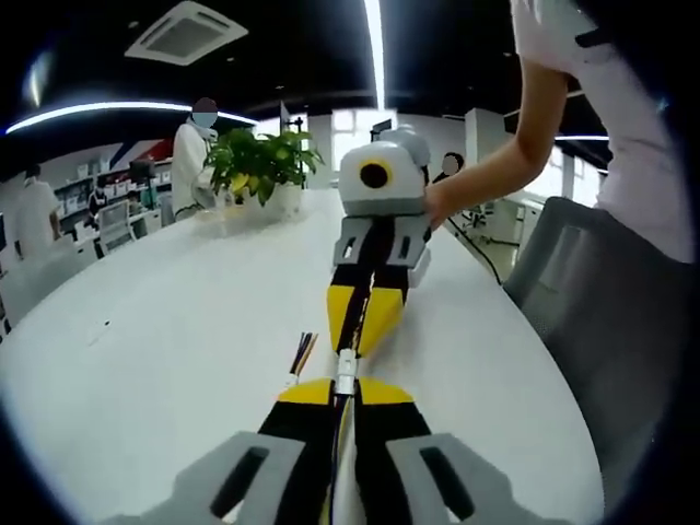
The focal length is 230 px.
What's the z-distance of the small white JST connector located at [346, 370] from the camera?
around 12.7 centimeters
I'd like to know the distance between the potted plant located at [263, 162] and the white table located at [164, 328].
around 52.9 centimeters
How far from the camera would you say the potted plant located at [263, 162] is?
around 57.6 centimeters
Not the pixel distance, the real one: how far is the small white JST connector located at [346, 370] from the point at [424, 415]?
around 7.5 centimeters
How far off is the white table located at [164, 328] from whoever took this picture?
around 21.3 centimeters
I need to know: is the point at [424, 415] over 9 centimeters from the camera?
yes
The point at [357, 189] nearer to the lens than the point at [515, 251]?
yes
